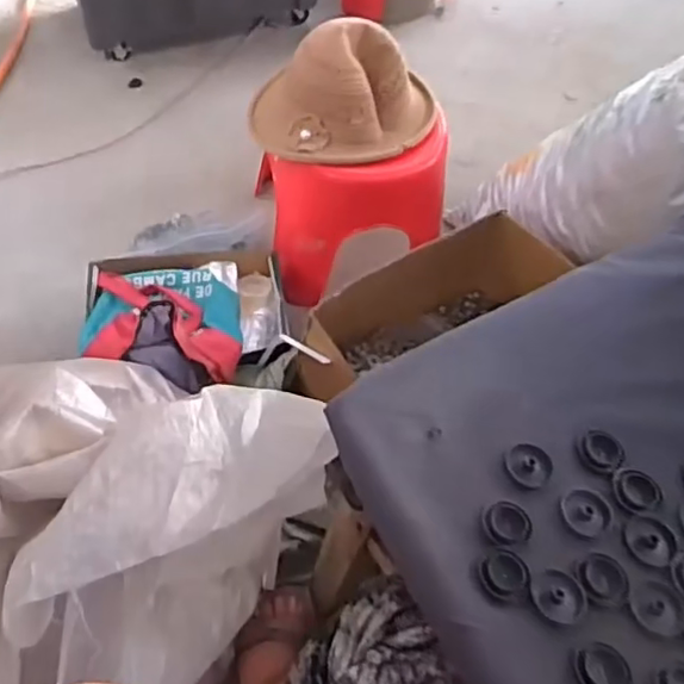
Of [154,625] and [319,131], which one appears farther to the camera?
[319,131]

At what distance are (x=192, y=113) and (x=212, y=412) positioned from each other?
90.7 centimetres

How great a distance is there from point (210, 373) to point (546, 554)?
0.577 metres

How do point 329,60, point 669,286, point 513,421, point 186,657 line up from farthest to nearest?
point 329,60 → point 186,657 → point 669,286 → point 513,421

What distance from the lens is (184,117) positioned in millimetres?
1387

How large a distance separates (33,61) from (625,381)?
140.7 centimetres

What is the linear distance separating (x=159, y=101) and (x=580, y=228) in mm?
863

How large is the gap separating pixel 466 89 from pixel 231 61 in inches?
21.70

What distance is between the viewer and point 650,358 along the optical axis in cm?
63.4

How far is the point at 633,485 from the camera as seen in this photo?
562 millimetres

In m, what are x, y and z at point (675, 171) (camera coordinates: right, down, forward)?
(0.355, -0.192, 0.841)

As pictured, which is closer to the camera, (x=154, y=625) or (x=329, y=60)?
(x=154, y=625)

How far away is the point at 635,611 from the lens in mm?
514

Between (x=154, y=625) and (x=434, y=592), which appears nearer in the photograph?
(x=434, y=592)

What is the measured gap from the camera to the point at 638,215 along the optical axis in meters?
0.925

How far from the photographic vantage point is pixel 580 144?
106.5cm

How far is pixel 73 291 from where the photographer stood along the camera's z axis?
3.742ft

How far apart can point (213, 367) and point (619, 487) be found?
22.61 inches

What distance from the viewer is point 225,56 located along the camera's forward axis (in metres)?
1.557

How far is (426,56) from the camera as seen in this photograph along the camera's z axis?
5.649 feet

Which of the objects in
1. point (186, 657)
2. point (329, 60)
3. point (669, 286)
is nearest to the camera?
point (669, 286)

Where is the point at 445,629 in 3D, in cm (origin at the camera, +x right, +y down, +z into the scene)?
(6.3, 18.8, 50.5)

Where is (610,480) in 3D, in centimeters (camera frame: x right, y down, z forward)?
(18.6, 9.7, 56.1)
